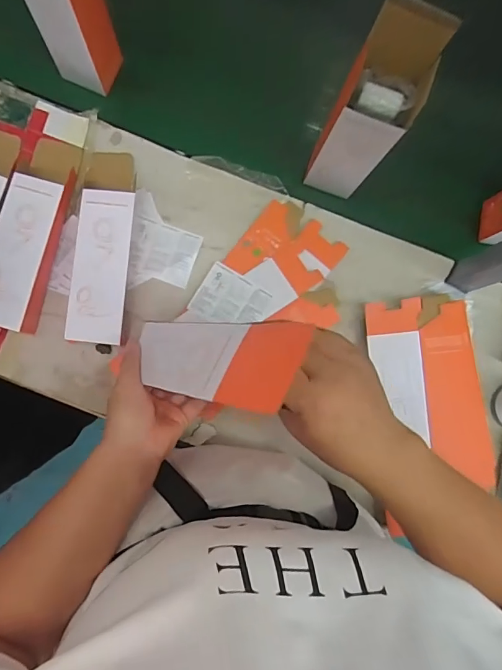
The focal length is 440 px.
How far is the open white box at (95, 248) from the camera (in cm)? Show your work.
Opposite edges: (113, 152), (93, 344)
True span: about 22.9 cm
Span in the image = sqrt((113 - 93)^2 + (344 - 152)^2) = 193 px
Distance = focal length * true span / span in the image = 440 * 22.9 / 193 = 52.2 cm
